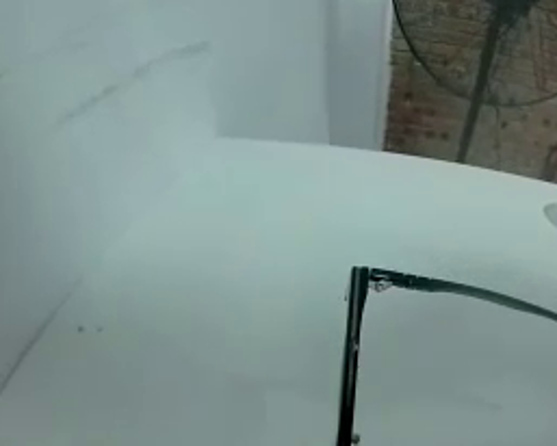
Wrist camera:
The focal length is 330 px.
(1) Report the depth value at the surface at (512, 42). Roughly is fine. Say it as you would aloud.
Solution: Forty-four inches.
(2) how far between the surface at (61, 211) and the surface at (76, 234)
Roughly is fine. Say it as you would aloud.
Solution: One inch.
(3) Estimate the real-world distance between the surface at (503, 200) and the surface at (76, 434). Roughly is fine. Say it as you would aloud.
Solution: Nineteen inches.
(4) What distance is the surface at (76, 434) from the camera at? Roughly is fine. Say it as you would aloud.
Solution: Seven inches.
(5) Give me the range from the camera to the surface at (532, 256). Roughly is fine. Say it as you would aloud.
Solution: Eleven inches.
